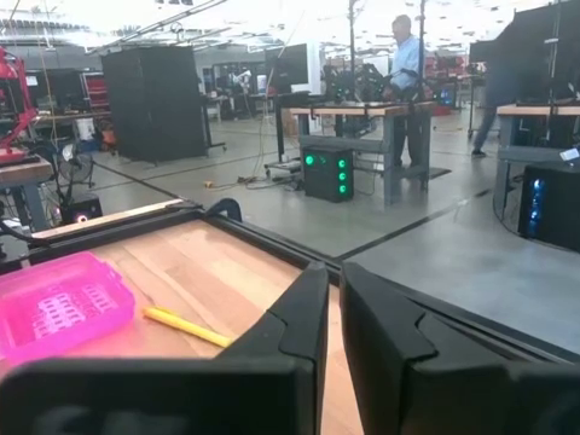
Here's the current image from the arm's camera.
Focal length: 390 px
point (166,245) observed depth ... 0.668 metres.
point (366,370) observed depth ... 0.080 metres.
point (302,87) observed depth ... 3.610 metres.
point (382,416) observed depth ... 0.073 metres.
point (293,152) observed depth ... 4.821 metres.
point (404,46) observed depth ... 3.477 metres.
